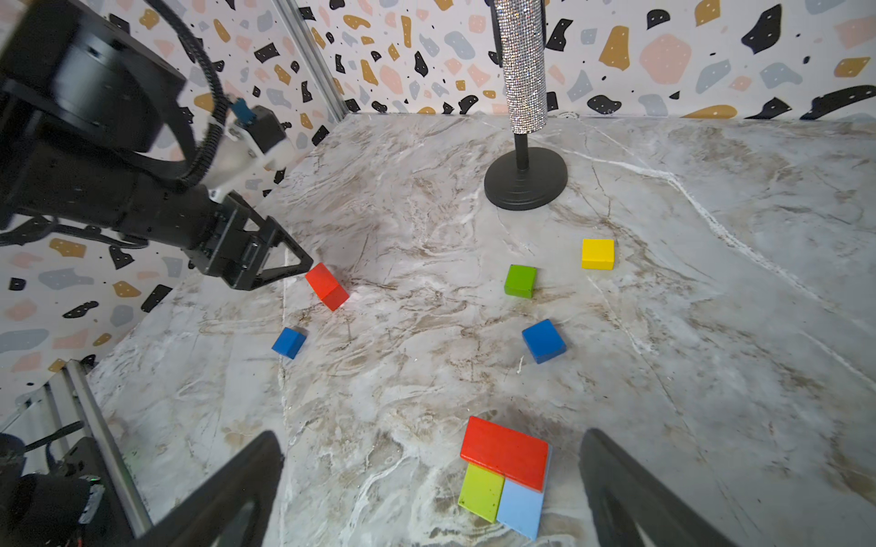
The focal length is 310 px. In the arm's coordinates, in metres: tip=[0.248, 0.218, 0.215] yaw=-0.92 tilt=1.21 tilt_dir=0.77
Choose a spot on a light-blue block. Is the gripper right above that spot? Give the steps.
Light-blue block: pixel (521, 509)
Where the gripper would land: (505, 510)
Error right in the image ≈ 0.011 m
Error up in the image ≈ 0.000 m
Image right, in the arm's axes = (cos(yaw), sin(yaw)) = (cos(-0.92), sin(-0.92)) = (0.606, -0.796)
Image up, in the arm's axes = (-sin(yaw), cos(yaw)) = (0.796, 0.606)
Move = error right × image right + error up × image up = 0.011 × (0.606, -0.796) + 0.000 × (0.796, 0.606) = (0.007, -0.009) m
Goal = tip + move = (0.248, 0.218) + (0.007, -0.009) = (0.255, 0.209) m
Distance to move = √(0.007² + (-0.009)²) = 0.011 m
Lined up (within 0.02 m)? 0.011 < 0.02, so yes
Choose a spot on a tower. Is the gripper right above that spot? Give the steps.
Tower: pixel (504, 452)
Where the gripper would land: (505, 510)
Error right in the image ≈ 0.008 m
Error up in the image ≈ 0.029 m
Image right, in the arm's axes = (cos(yaw), sin(yaw)) = (cos(-0.92), sin(-0.92)) = (0.606, -0.796)
Image up, in the arm's axes = (-sin(yaw), cos(yaw)) = (0.796, 0.606)
Move = error right × image right + error up × image up = 0.008 × (0.606, -0.796) + 0.029 × (0.796, 0.606) = (0.028, 0.011) m
Goal = tip + move = (0.248, 0.218) + (0.028, 0.011) = (0.276, 0.229) m
Distance to move = √(0.028² + 0.011²) = 0.030 m
Lined up (within 0.02 m)? 0.030 ≥ 0.02, so no
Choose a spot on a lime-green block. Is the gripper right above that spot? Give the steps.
Lime-green block: pixel (481, 491)
Where the gripper would land: (505, 510)
Error right in the image ≈ -0.017 m
Error up in the image ≈ 0.012 m
Image right, in the arm's axes = (cos(yaw), sin(yaw)) = (cos(-0.92), sin(-0.92)) = (0.606, -0.796)
Image up, in the arm's axes = (-sin(yaw), cos(yaw)) = (0.796, 0.606)
Move = error right × image right + error up × image up = -0.017 × (0.606, -0.796) + 0.012 × (0.796, 0.606) = (-0.001, 0.021) m
Goal = tip + move = (0.248, 0.218) + (-0.001, 0.021) = (0.247, 0.239) m
Distance to move = √((-0.001)² + 0.021²) = 0.021 m
Lined up (within 0.02 m)? 0.021 ≥ 0.02, so no
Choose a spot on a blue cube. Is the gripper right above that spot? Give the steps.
Blue cube: pixel (544, 341)
Where the gripper would land: (505, 510)
Error right in the image ≈ 0.057 m
Error up in the image ≈ 0.120 m
Image right, in the arm's axes = (cos(yaw), sin(yaw)) = (cos(-0.92), sin(-0.92)) = (0.606, -0.796)
Image up, in the arm's axes = (-sin(yaw), cos(yaw)) = (0.796, 0.606)
Move = error right × image right + error up × image up = 0.057 × (0.606, -0.796) + 0.120 × (0.796, 0.606) = (0.130, 0.027) m
Goal = tip + move = (0.248, 0.218) + (0.130, 0.027) = (0.378, 0.245) m
Distance to move = √(0.130² + 0.027²) = 0.133 m
Lined up (within 0.02 m)? 0.133 ≥ 0.02, so no
